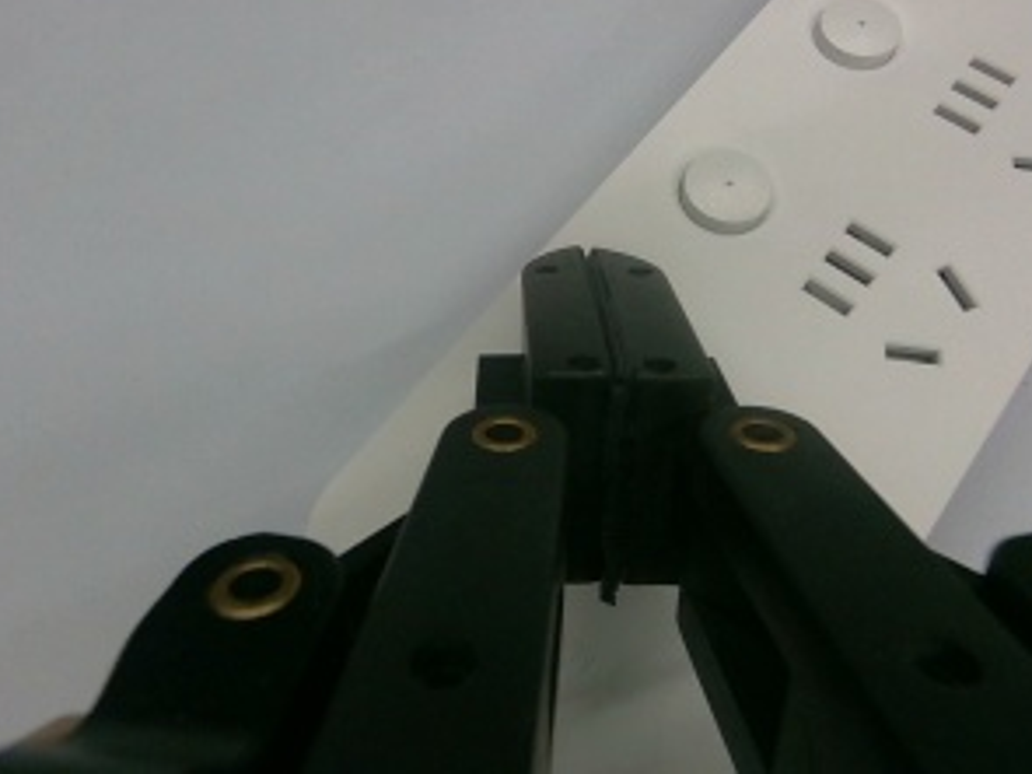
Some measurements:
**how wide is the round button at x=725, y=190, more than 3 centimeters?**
no

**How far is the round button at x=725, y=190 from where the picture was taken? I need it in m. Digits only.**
0.125

